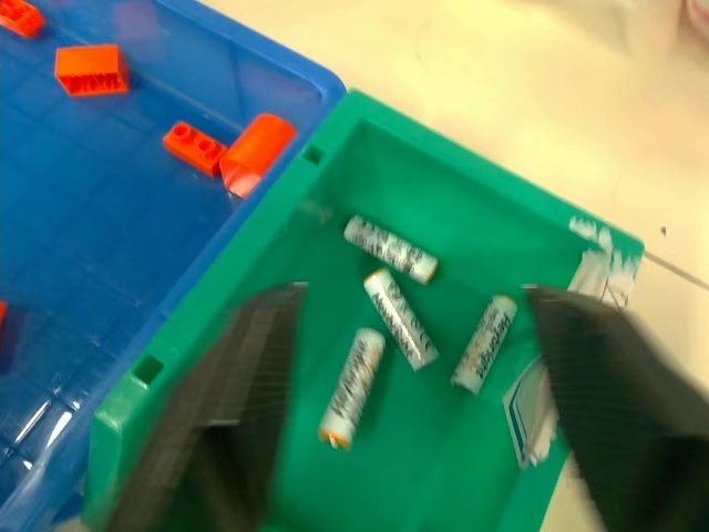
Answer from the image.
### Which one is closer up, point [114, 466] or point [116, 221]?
Point [114, 466].

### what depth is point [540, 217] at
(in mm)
166 mm.

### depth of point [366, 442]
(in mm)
197 mm.

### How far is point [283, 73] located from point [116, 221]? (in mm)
111 mm.

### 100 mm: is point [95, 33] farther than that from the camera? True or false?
True.

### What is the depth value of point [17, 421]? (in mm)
184 mm.

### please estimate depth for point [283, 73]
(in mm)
200 mm.

